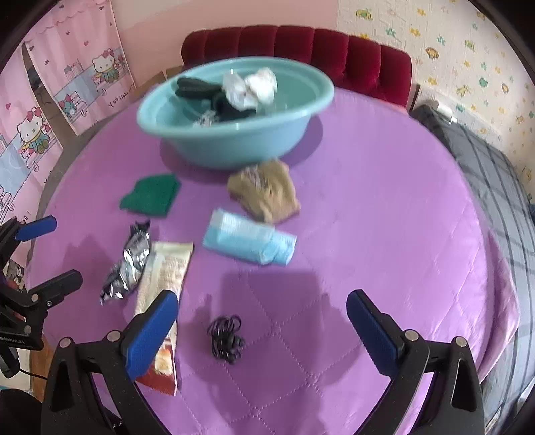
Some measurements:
Horizontal move in the image needed to bring the light blue pack at (249, 241) to the beige snack packet at (164, 269): left.
If the green cloth at (150, 196) were picked up and set down at the light blue pack at (249, 241), it would have traveled across the image to the right.
The way the beige snack packet at (164, 269) must go, vertically in the frame, to land at the teal basin at (234, 147) is up.
